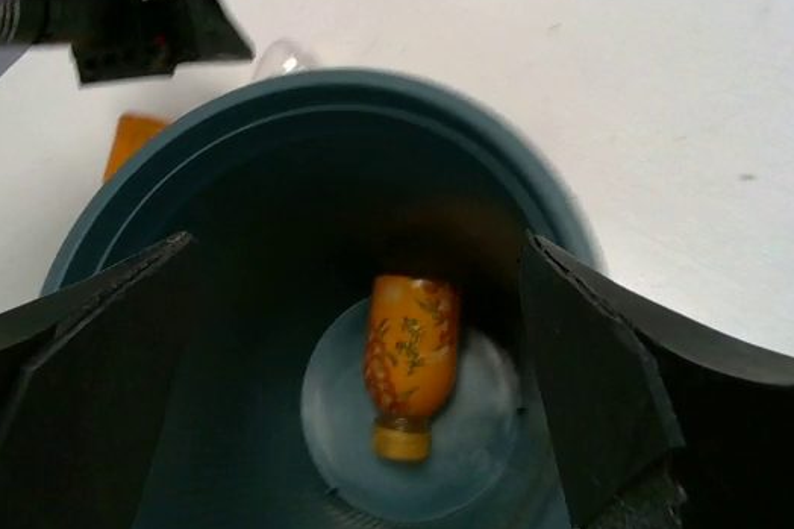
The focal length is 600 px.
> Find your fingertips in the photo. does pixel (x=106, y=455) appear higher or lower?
lower
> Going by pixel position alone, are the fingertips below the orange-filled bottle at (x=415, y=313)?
no
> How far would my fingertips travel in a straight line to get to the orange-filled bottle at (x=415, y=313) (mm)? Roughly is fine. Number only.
252
